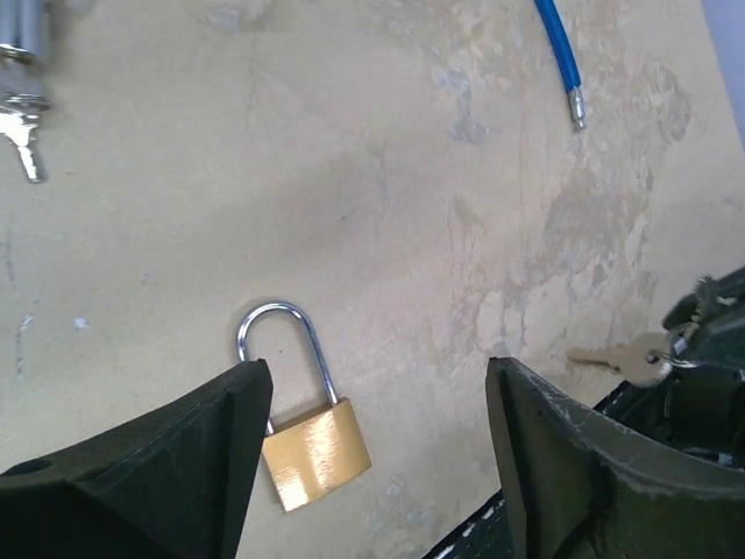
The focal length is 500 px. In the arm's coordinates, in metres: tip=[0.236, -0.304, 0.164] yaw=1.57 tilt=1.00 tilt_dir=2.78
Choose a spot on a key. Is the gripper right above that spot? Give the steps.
Key: pixel (651, 342)
Spot straight below the gripper: (261, 345)
Error right in the image ≈ 0.089 m
Error up in the image ≈ 0.007 m
Image right, in the arm's axes = (cos(yaw), sin(yaw)) = (cos(1.57), sin(1.57)) = (0.001, 1.000)
Image up, in the arm's axes = (-sin(yaw), cos(yaw)) = (-1.000, 0.001)
Move = error right * image right + error up * image up = 0.089 * (0.001, 1.000) + 0.007 * (-1.000, 0.001) = (-0.007, 0.089) m
New position = tip + move = (0.236, -0.304) + (-0.007, 0.089) = (0.229, -0.215) m
Distance to move = sqrt((-0.007)^2 + 0.089^2) = 0.089 m
Lined up (within 0.02 m)? 0.089 >= 0.02, so no
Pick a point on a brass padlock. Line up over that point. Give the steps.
Brass padlock: pixel (314, 453)
Spot straight below the gripper: (261, 345)
Error right in the image ≈ 0.028 m
Error up in the image ≈ -0.061 m
Image right, in the arm's axes = (cos(yaw), sin(yaw)) = (cos(1.57), sin(1.57)) = (0.001, 1.000)
Image up, in the arm's axes = (-sin(yaw), cos(yaw)) = (-1.000, 0.001)
Move = error right * image right + error up * image up = 0.028 * (0.001, 1.000) + (-0.061) * (-1.000, 0.001) = (0.061, 0.028) m
New position = tip + move = (0.236, -0.304) + (0.061, 0.028) = (0.297, -0.276) m
Distance to move = sqrt(0.061^2 + 0.028^2) = 0.067 m
Lined up before the move (within 0.02 m)? 0.067 >= 0.02, so no
